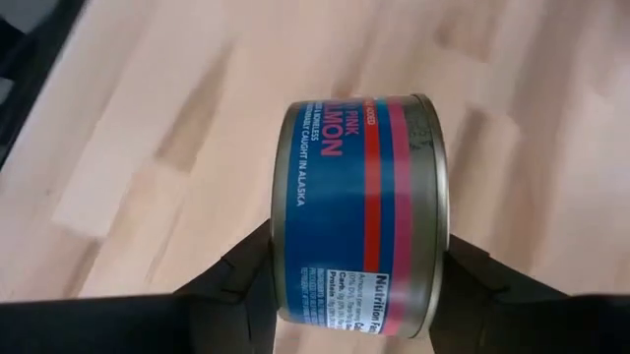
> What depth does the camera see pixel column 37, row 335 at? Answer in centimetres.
Approximately 3.6 centimetres.
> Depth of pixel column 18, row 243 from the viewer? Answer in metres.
Approximately 0.235 metres.
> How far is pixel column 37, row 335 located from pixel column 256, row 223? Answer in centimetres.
Approximately 20.6 centimetres.
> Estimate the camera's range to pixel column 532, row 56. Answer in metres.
Approximately 0.260 metres.
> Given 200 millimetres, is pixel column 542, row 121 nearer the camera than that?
No.
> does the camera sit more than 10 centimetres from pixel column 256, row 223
Yes.
